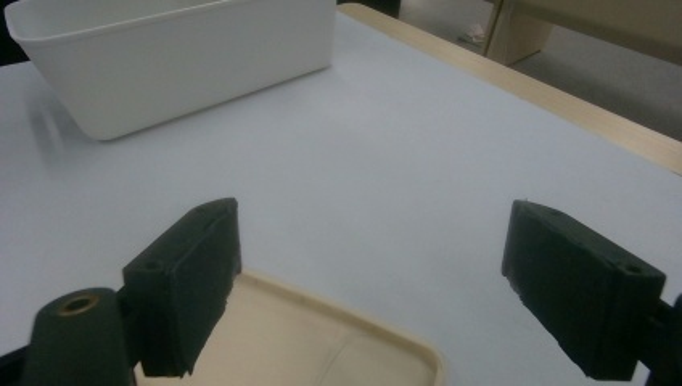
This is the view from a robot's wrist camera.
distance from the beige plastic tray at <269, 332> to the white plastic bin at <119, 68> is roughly 0.235 m
